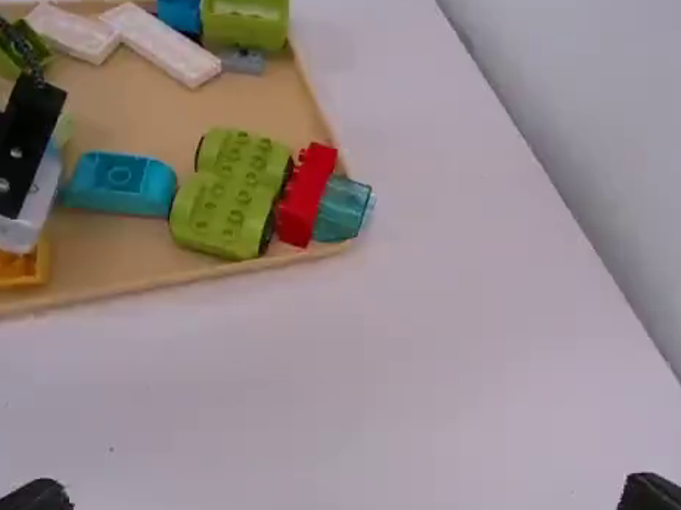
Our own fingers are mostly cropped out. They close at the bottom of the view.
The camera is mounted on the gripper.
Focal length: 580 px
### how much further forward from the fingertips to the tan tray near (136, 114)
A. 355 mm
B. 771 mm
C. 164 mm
A.

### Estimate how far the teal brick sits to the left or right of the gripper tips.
left 1 mm

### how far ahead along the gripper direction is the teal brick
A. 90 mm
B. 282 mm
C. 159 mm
B.

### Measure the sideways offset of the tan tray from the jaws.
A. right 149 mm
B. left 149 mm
B.

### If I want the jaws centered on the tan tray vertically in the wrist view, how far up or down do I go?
up 11 mm

